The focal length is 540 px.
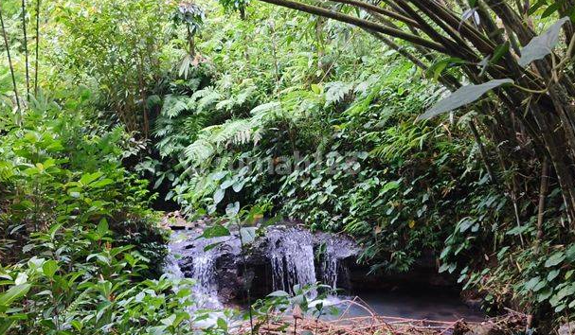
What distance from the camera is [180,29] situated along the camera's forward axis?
7.93 meters

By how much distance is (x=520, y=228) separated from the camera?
3.40 meters

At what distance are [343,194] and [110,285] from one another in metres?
3.73

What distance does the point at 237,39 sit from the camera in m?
7.45

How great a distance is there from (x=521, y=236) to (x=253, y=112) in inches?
134

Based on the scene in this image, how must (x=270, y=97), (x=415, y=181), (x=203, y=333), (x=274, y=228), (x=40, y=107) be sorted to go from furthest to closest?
(x=270, y=97) > (x=274, y=228) > (x=415, y=181) > (x=40, y=107) > (x=203, y=333)

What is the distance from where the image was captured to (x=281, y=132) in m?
6.17

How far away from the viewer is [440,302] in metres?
4.37

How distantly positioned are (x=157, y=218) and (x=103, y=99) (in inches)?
151

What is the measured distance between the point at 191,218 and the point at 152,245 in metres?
1.85

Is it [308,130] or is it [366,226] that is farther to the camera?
[308,130]

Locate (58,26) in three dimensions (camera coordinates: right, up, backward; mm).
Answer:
(-3102, 1916, -7258)

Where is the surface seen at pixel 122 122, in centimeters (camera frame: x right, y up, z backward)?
(-235, 64, -768)

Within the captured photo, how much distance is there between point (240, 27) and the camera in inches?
286

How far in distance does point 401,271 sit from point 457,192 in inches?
30.9

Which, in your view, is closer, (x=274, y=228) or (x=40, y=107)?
(x=40, y=107)

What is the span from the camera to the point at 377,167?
5.15m

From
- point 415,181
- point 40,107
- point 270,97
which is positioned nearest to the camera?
point 40,107

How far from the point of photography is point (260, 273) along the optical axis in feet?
16.2

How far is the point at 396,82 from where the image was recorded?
5319 mm

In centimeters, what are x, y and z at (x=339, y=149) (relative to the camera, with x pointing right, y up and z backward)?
(54, 18, -566)

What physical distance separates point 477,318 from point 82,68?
5831 mm

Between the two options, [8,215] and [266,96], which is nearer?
[8,215]
